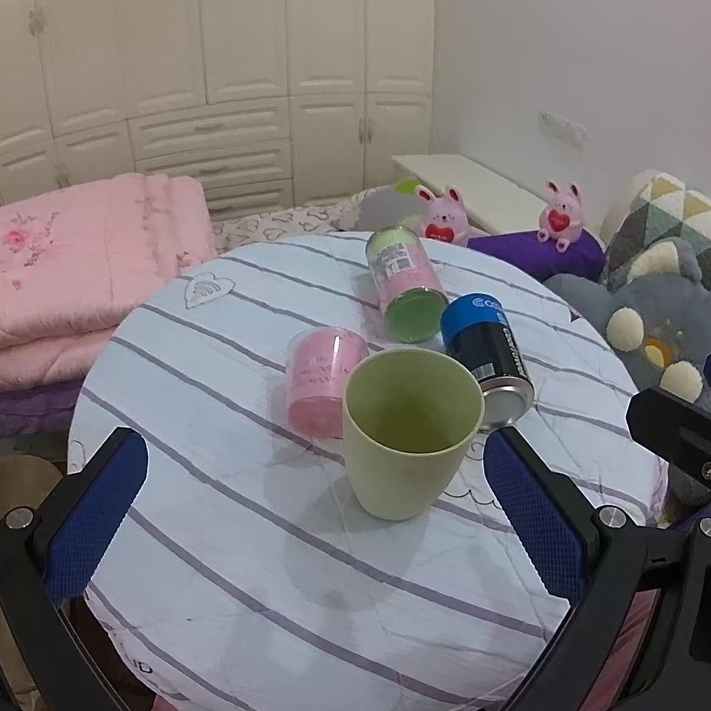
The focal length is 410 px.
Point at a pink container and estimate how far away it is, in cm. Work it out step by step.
Position in the image: (322, 378)
Endpoints: (302, 434), (336, 327)
Size in the image = √((336 − 302)² + (434 − 327)²) = 112 px
Real size ≈ 8.8 cm
Depth = focal length × real size ÷ size in the image = 410 × 8.8 ÷ 112 = 32.2 cm
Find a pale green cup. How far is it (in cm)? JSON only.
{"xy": [412, 431], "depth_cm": 26.9}
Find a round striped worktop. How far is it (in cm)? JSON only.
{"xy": [256, 574], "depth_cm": 22.0}
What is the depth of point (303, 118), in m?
1.89
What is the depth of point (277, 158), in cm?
198.1
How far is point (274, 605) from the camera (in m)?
0.20
